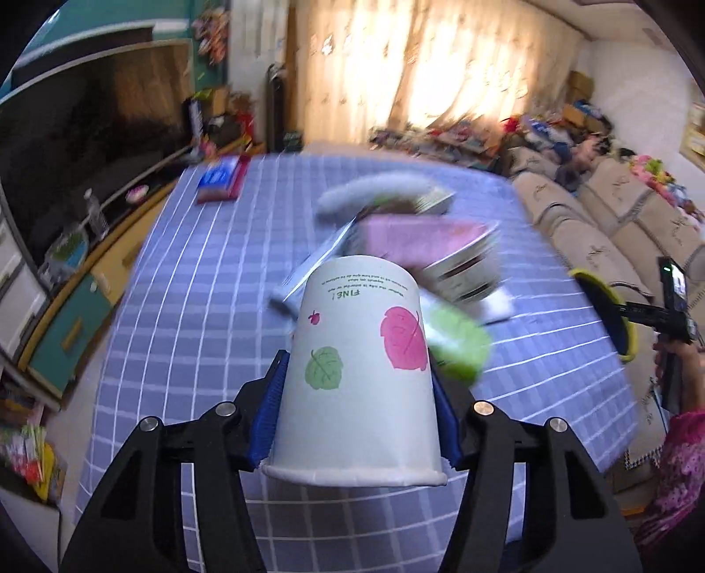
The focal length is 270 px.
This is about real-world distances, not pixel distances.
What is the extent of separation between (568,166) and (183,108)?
2937 mm

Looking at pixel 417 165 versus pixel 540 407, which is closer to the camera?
pixel 540 407

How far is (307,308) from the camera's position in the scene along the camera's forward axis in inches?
3.96

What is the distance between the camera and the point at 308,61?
1.95m

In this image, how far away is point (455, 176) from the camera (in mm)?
473

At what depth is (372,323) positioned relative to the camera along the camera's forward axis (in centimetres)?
8.7

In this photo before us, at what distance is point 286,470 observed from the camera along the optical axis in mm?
61

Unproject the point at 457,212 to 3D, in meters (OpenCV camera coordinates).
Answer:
(0.173, -0.126, 0.406)

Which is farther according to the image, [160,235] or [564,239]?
[564,239]

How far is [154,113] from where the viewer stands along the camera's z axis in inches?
43.89

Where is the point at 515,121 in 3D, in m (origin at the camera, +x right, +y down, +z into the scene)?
(1.590, -1.628, 1.889)

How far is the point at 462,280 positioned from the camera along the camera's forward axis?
214mm

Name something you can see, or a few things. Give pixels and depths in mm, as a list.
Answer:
- paper cup (359, 375): 74 mm
- checked tablecloth (184, 334): 209 mm

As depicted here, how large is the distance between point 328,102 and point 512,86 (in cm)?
191.1

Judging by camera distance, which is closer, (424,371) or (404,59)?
(424,371)

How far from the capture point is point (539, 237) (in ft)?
1.30

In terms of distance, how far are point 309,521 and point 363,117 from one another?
9.525 feet

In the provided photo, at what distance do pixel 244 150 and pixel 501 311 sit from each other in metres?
2.15
